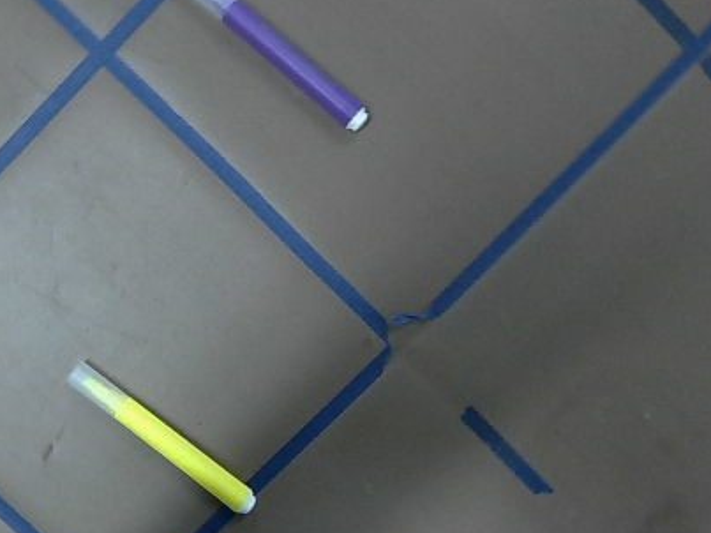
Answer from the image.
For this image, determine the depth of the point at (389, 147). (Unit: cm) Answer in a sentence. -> It's roughly 47.6cm from the lens.
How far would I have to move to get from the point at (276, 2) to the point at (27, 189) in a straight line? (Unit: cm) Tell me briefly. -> Just about 17.8cm.
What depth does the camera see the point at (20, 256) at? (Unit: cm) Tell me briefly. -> 45.9cm or so.
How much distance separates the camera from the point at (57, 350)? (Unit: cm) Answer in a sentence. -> The depth is 46.5cm.
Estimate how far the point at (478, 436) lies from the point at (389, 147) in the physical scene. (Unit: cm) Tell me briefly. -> roughly 18.0cm
